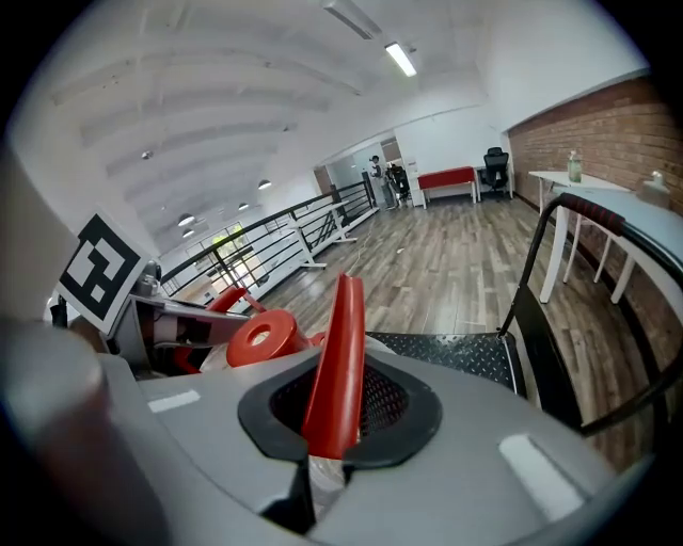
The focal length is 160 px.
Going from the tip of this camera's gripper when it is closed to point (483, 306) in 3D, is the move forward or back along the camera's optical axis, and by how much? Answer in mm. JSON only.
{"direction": "forward", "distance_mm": 468}

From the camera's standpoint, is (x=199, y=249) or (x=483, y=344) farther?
(x=199, y=249)

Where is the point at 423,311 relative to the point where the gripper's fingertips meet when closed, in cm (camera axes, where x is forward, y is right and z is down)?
(59.0, 35.8, 12.3)

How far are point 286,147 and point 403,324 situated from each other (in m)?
4.466

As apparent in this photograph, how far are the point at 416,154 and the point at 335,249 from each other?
2.022 metres

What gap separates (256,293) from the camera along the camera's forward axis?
1.404 m

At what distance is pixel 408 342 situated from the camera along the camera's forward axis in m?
0.484

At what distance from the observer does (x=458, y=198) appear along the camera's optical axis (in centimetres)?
208.7

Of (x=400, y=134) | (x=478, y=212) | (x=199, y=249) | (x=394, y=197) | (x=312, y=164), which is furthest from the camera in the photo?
(x=199, y=249)

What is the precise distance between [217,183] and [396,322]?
15.478ft

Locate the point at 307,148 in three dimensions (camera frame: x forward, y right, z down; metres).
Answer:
(2.973, -0.887, -2.795)

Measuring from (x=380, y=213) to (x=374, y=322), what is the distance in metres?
2.420

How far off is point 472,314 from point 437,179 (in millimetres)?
2004

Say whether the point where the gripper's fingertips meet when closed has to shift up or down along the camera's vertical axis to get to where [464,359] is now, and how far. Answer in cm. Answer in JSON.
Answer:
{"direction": "down", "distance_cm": 18.7}

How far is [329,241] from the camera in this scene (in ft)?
6.734

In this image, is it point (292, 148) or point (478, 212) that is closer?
point (478, 212)

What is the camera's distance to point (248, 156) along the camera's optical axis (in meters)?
2.748

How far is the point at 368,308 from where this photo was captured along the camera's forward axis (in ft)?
2.786

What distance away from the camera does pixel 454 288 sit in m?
0.737

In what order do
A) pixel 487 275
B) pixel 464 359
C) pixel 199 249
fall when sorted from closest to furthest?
pixel 464 359, pixel 487 275, pixel 199 249

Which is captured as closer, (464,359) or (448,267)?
(464,359)

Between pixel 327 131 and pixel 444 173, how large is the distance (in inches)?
95.46

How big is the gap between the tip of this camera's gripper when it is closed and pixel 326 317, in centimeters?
83.0

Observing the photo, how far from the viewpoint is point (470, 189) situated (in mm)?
1916

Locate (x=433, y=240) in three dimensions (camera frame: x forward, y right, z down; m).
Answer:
(1.238, 0.722, -0.284)

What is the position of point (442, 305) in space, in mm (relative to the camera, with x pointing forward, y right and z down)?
(683, 444, 147)

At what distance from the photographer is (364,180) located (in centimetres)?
277.7
